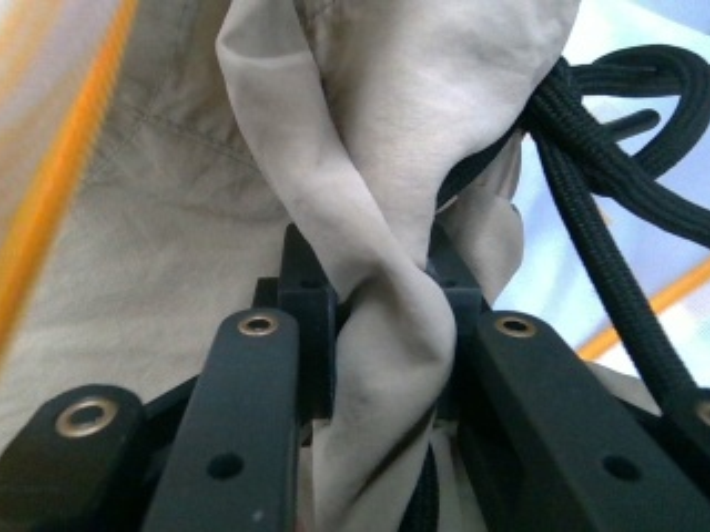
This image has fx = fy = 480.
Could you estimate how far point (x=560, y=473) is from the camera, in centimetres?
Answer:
The z-distance from the camera to point (x=560, y=473) is 5.1 cm.
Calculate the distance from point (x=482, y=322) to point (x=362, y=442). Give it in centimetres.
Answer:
The Euclidean distance from point (x=482, y=322) to point (x=362, y=442) measures 2.8 cm.
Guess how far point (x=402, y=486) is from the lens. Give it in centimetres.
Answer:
In camera coordinates, point (x=402, y=486) has a depth of 8.3 cm.
